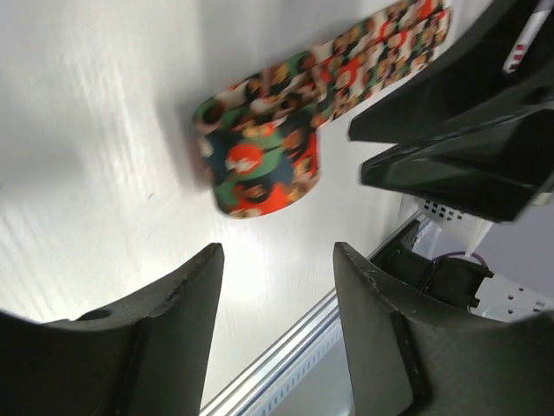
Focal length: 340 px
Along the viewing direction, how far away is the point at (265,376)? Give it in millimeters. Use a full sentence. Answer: The distance between the lens and the point at (265,376) is 392 mm.
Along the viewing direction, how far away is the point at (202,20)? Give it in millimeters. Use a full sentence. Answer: The distance between the lens and the point at (202,20) is 178 mm.
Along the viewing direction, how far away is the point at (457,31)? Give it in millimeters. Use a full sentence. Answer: The distance between the lens and the point at (457,31) is 424 mm.
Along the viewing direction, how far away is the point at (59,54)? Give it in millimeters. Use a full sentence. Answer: The distance between the lens and the point at (59,54) is 140 mm.
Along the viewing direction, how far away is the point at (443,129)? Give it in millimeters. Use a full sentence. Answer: The distance between the lens and the point at (443,129) is 163 mm.
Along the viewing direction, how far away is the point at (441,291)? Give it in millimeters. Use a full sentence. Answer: The distance between the lens and the point at (441,291) is 475 mm.
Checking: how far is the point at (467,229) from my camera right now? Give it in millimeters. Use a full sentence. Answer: The distance from the camera to the point at (467,229) is 505 mm.
